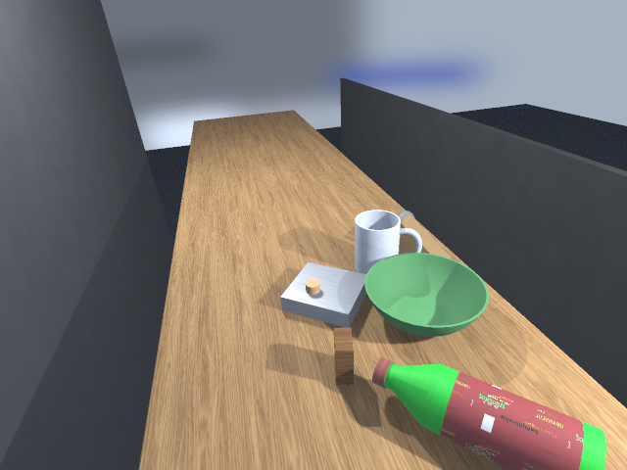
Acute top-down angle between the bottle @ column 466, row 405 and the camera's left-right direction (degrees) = 33
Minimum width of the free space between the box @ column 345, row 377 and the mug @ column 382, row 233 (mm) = 174
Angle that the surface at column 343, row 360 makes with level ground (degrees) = 90
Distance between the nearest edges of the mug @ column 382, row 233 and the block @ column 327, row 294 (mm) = 24
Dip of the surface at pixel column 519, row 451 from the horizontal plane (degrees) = 62
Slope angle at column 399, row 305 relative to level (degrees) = 5
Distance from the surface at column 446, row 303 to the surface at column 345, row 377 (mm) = 204
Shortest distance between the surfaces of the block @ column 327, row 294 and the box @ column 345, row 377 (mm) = 55
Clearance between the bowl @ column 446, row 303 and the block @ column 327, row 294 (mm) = 16
